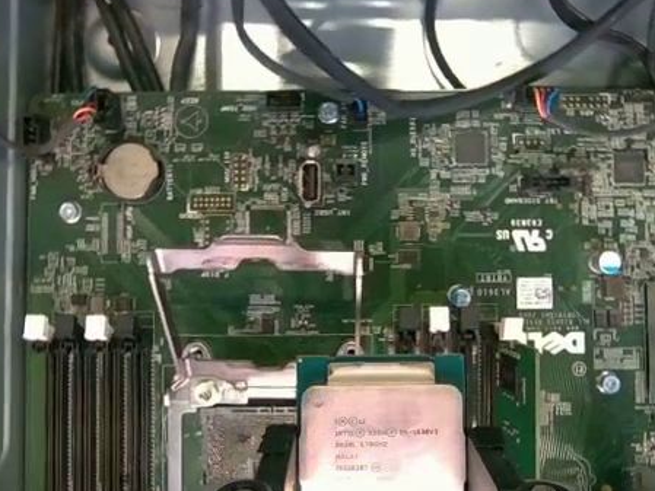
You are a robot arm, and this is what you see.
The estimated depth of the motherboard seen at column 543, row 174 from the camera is 20.4 cm.
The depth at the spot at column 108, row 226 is 21.4 cm.
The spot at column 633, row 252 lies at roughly 20.6 cm from the camera.
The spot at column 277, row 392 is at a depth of 20.4 cm.
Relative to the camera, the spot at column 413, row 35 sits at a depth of 22.3 cm.
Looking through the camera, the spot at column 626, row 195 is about 20.6 cm away.
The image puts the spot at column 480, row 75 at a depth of 22.2 cm.
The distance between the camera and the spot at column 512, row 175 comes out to 20.8 cm.
